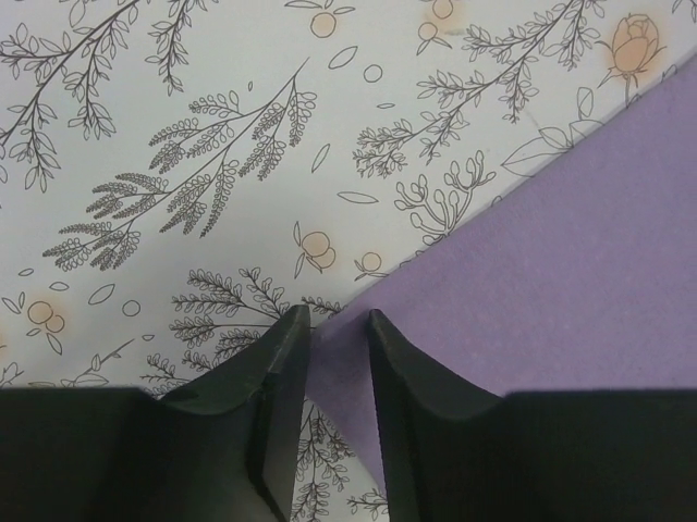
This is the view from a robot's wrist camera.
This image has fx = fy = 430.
(1) Checking: how far is point <539, 219> from my camera right now?
Solution: 151 millimetres
(2) Taking point <384, 324> as the reference, how far behind it is point <671, 30> in depth?
Solution: 23 millimetres
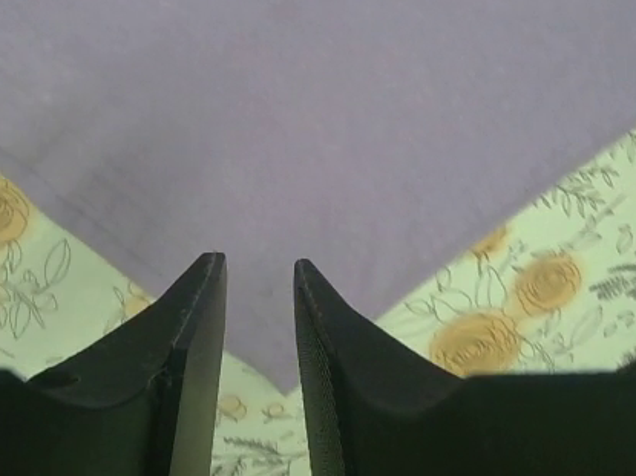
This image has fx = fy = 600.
(3) Checking: how far is point <49, 153> from my camera right now?
Solution: 203 millimetres
(4) Taking point <48, 147> as the reference, how far behind it is point <599, 311> in depth?
Solution: 66 millimetres
